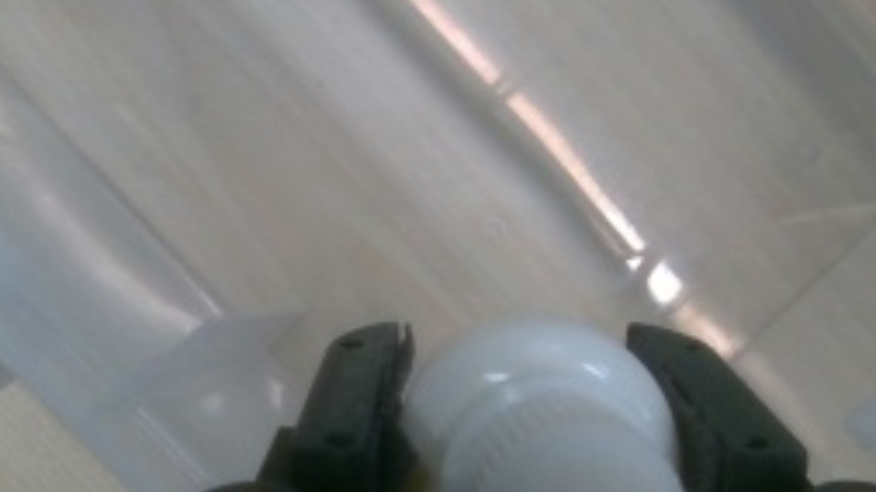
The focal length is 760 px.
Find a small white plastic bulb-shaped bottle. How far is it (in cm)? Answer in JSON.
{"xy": [541, 472], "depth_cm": 7.1}
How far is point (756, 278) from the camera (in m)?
0.212
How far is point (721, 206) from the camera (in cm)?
21.1
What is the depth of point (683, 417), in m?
0.085
